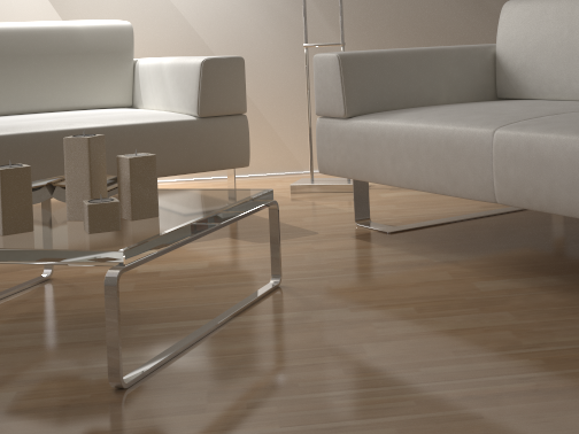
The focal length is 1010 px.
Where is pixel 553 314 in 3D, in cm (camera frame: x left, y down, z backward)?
(-58, 21, -224)

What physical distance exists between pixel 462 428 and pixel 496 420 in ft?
0.21

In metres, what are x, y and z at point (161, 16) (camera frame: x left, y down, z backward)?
(0.59, -0.91, -4.58)

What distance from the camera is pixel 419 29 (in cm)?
468

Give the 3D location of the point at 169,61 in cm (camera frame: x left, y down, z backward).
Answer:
(44, -57, -368)

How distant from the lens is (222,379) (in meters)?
1.96

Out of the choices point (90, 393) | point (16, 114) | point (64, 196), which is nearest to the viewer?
point (90, 393)

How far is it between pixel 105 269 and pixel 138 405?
115 centimetres

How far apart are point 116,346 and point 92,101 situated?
83.4 inches

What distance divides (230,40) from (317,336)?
2.68 m

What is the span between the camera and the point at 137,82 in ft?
12.9

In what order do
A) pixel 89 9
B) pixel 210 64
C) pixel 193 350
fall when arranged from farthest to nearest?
pixel 89 9, pixel 210 64, pixel 193 350

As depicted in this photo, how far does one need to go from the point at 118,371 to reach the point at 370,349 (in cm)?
49

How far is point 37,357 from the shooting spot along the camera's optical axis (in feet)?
7.14

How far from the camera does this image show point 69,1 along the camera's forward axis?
14.9 ft

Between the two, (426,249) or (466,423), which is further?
(426,249)

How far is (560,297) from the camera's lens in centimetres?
236

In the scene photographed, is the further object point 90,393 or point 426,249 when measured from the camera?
point 426,249

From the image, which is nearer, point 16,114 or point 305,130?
point 16,114

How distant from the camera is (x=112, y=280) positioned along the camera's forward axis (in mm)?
1899

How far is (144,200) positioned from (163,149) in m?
1.18

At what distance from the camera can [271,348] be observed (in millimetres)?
2130

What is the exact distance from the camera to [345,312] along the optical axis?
7.72 feet
